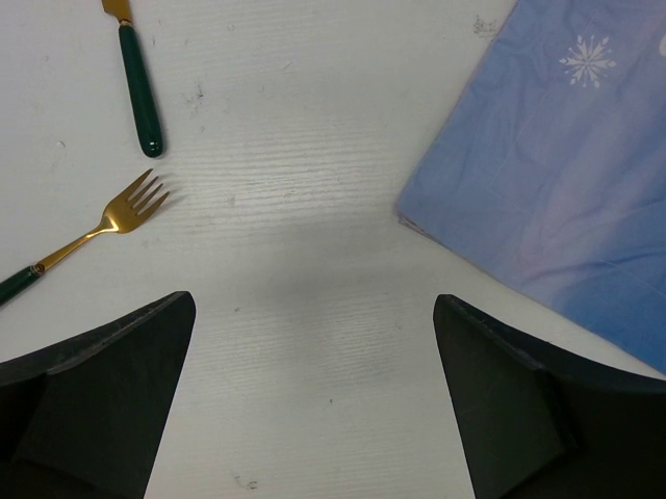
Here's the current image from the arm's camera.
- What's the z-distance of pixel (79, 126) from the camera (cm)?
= 26.1
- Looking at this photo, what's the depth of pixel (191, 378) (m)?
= 0.281
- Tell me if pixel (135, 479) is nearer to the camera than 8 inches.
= yep
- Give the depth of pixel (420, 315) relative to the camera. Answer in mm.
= 283
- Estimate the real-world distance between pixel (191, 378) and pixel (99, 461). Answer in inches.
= 7.9
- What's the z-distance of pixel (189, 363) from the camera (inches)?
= 11.0
